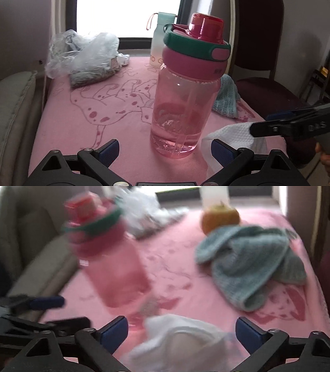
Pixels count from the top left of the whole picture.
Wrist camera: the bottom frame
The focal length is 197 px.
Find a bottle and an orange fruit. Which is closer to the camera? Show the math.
Bottle: at (109, 261), depth ≈ 19.6 cm
Orange fruit: at (220, 218), depth ≈ 36.1 cm
Comparison: 19.6 < 36.1
Closer: bottle
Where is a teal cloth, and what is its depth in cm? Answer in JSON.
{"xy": [251, 264], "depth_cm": 26.7}
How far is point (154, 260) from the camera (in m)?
0.400
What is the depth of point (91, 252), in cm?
18.0
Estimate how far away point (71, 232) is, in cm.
16.5
